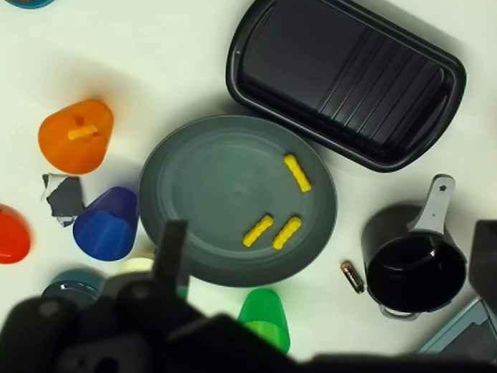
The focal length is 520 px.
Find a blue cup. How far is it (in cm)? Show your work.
Position in the image: (104, 232)
Edge pixels: (83, 252), (137, 203)
Size in the image = √((137 − 83)² + (252 − 203)²) = 73 px
Actual size ≈ 9.1 cm
Distance from the camera = focal length × actual size / size in the image = 520 × 9.1 / 73 = 64.8 cm
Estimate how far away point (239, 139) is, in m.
0.65
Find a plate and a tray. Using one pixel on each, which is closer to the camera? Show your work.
Plate: pixel (209, 183), depth ≈ 67.9 cm
Tray: pixel (309, 46), depth ≈ 57.9 cm
Depths: 57.9 < 67.9
Closer to the camera: tray
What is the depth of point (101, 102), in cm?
64.1
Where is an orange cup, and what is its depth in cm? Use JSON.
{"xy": [67, 152], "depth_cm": 57.3}
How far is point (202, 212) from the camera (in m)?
0.70
